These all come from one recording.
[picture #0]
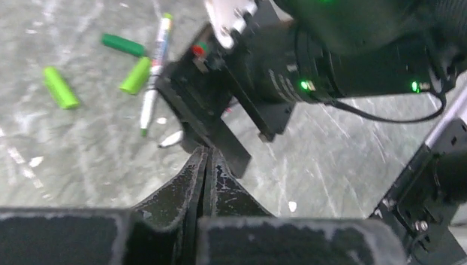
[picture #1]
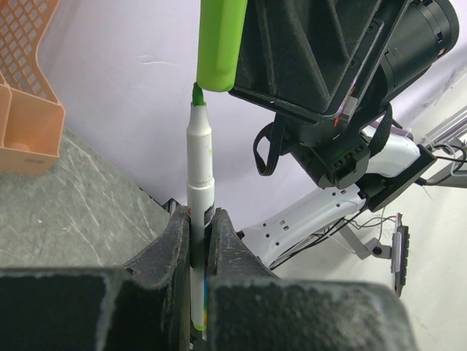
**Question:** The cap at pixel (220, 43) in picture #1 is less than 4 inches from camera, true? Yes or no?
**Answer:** Yes.

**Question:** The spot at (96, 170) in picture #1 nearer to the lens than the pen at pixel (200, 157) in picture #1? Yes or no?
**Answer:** No.

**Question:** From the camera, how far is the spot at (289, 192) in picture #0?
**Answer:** 13.6 inches.

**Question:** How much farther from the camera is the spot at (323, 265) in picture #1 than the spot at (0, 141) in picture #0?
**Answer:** 35.8 inches.

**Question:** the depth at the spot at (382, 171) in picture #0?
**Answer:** 15.9 inches.

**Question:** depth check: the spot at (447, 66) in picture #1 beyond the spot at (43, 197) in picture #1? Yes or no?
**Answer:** Yes.

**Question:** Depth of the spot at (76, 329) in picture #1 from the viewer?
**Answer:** 1.2 inches.

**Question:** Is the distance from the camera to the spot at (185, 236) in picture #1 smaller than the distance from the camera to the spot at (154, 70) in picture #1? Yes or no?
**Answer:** Yes.

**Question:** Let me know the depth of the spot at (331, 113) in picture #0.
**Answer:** 15.6 inches.

